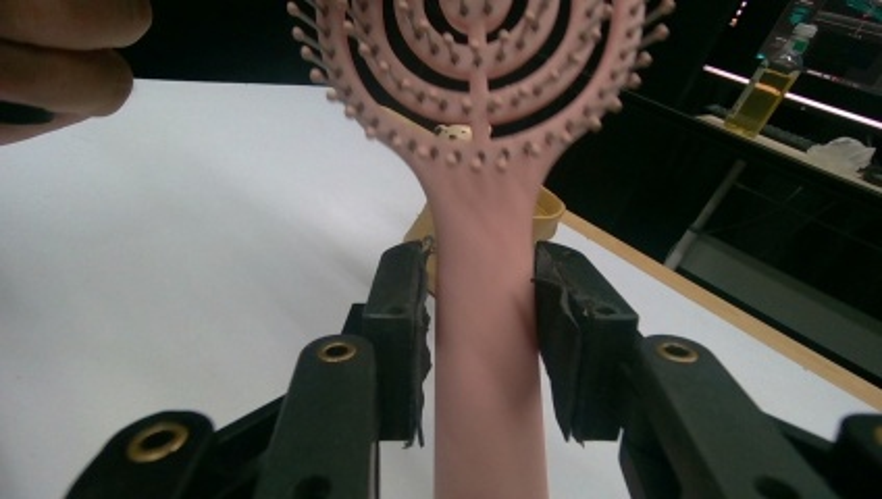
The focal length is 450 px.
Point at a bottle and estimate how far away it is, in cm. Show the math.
Location: (779, 69)
Edge pixels: (759, 69), (789, 89)
Size in pixels = √((789 - 759)² + (89 - 69)²) = 36 px
True size ≈ 7.8 cm
Depth = focal length × true size / size in pixels = 450 × 7.8 / 36 = 97.5 cm
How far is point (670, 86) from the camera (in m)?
1.404
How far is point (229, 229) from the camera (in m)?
0.280
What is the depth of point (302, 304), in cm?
24.4
